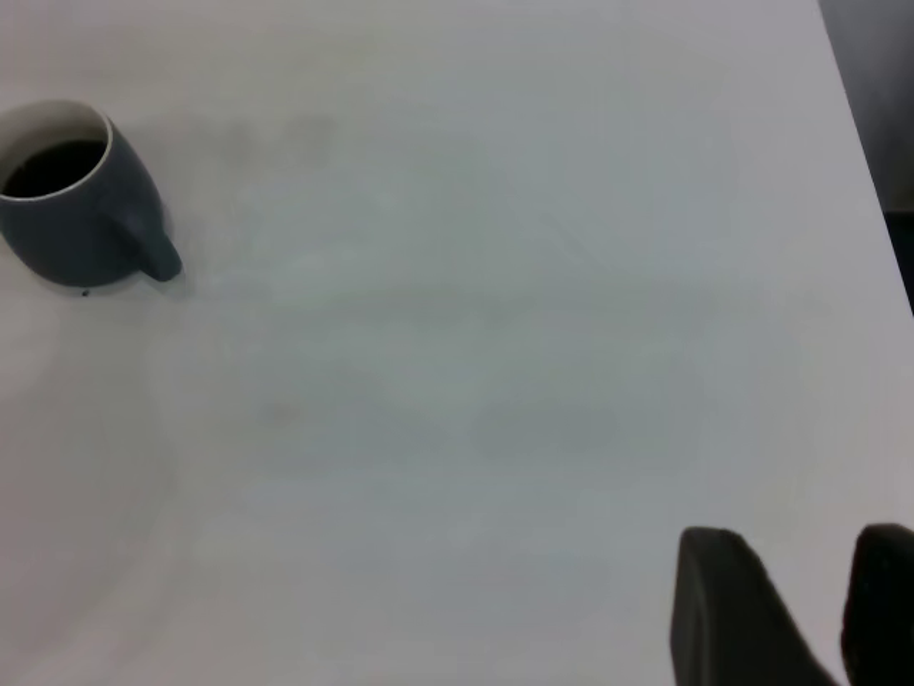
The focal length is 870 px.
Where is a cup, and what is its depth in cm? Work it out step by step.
Position in the image: (80, 206)
Opposite edges: (79, 103), (93, 286)
Size in the image = sqrt((93 - 79)^2 + (286 - 103)^2) = 184 px
Physical size: about 11.1 cm
Distance from the camera = focal length * physical size / size in the image = 870 * 11.1 / 184 = 52.5 cm
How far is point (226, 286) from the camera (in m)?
0.56
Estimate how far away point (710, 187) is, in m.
0.61
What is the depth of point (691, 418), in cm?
51.8
